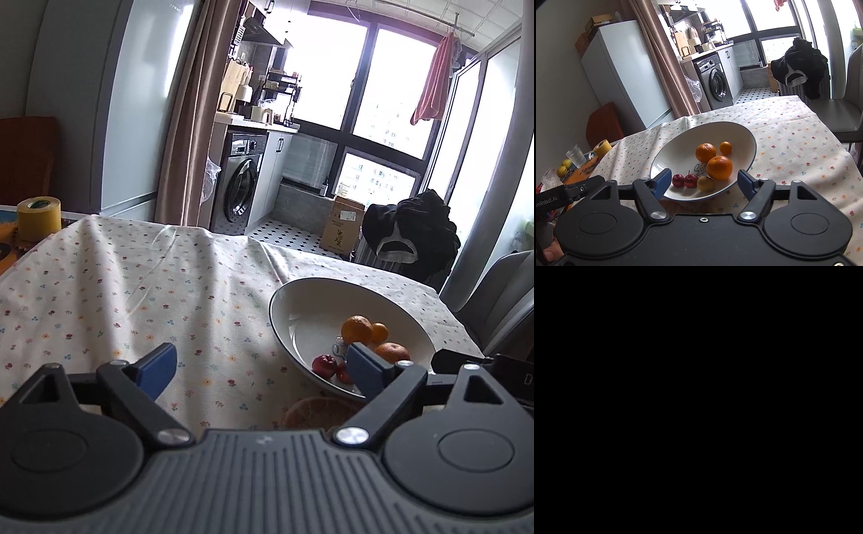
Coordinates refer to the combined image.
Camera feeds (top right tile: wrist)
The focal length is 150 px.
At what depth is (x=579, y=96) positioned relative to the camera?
99.7 cm

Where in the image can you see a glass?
[576, 156]

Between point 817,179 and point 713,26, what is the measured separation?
2.855 metres

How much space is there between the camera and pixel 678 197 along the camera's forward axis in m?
0.220

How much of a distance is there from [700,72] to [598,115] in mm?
1113

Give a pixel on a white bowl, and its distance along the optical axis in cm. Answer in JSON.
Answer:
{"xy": [679, 151], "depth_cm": 33.8}

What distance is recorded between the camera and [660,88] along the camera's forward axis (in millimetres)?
1176

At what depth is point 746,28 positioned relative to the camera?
209.4 cm

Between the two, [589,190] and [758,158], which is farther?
[758,158]

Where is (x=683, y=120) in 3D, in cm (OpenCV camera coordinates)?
(-7.1, -4.7, 51.8)

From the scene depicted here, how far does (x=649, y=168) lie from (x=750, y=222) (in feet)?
1.092

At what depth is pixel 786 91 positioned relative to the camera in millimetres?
1009

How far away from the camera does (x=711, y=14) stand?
2.161 m

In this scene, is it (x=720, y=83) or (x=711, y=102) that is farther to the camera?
(x=720, y=83)

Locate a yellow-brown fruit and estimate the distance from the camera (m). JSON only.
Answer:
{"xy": [705, 184], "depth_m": 0.227}

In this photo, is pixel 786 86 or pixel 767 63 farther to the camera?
pixel 767 63

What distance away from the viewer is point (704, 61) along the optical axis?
163.9 cm

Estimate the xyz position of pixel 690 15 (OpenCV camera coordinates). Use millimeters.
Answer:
(-208, -1858, 1833)

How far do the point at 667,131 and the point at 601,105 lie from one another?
3.701 ft

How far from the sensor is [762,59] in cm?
229.1

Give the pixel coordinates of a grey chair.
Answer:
(842, 114)
